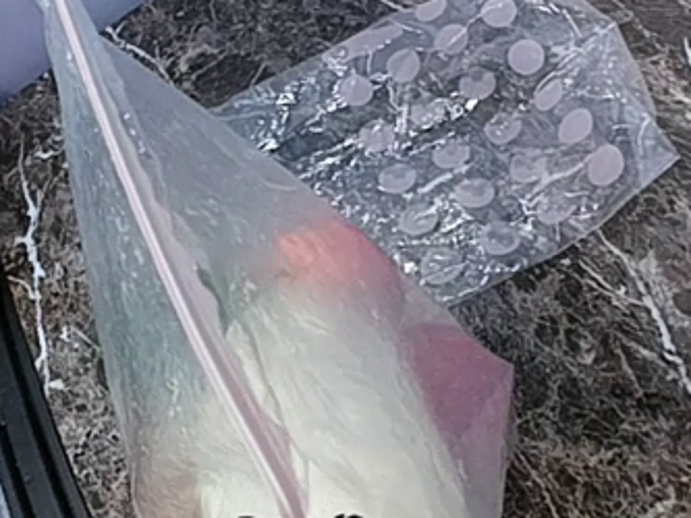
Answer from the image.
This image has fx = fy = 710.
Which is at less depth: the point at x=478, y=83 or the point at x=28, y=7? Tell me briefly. The point at x=478, y=83 is closest.
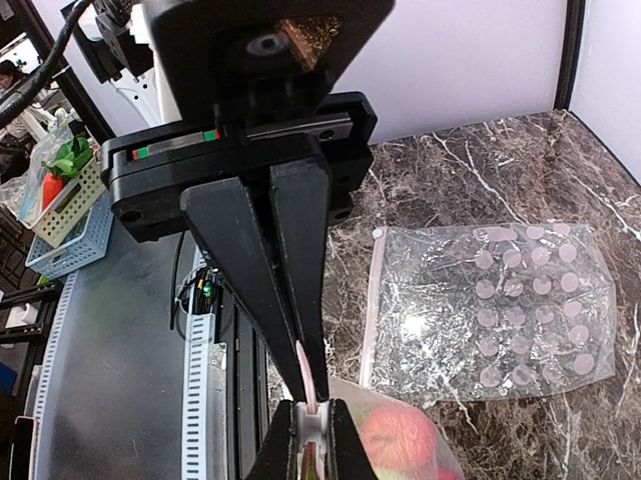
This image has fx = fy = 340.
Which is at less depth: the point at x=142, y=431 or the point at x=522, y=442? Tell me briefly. The point at x=522, y=442 is closest.
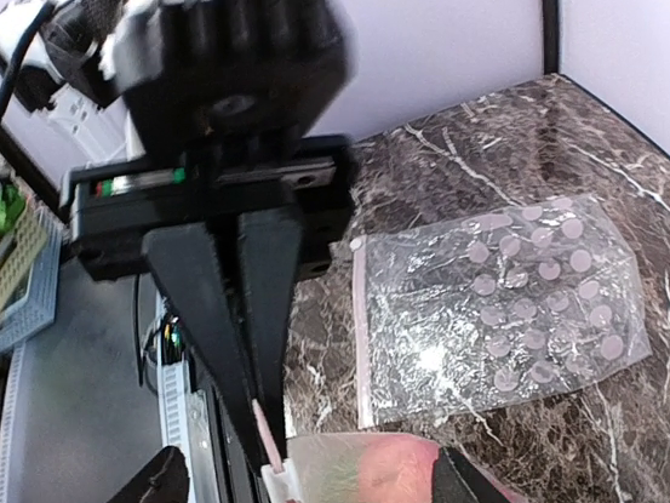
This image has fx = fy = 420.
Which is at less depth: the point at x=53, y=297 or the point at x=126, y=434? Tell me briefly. The point at x=126, y=434 is closest.
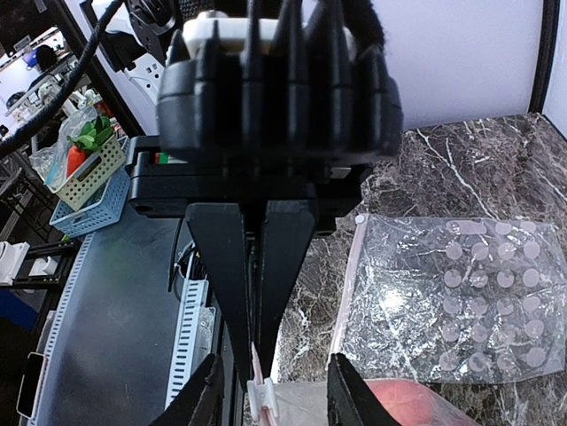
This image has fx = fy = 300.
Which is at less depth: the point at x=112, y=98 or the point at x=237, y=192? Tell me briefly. The point at x=237, y=192 is closest.
